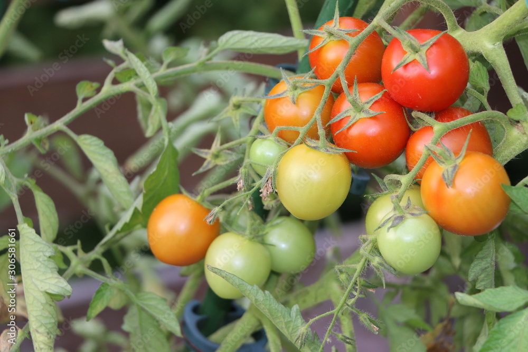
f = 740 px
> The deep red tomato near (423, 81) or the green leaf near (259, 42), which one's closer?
The deep red tomato, by the look of it.
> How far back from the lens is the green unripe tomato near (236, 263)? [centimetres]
About 32.2 centimetres from the camera.
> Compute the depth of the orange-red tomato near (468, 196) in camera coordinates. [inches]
Maybe 10.2 inches.
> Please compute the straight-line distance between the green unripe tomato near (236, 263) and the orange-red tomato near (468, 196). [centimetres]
Looks like 11.0 centimetres.
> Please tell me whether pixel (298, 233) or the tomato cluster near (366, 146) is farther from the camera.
I think pixel (298, 233).
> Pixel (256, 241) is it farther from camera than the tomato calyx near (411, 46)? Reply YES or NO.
YES
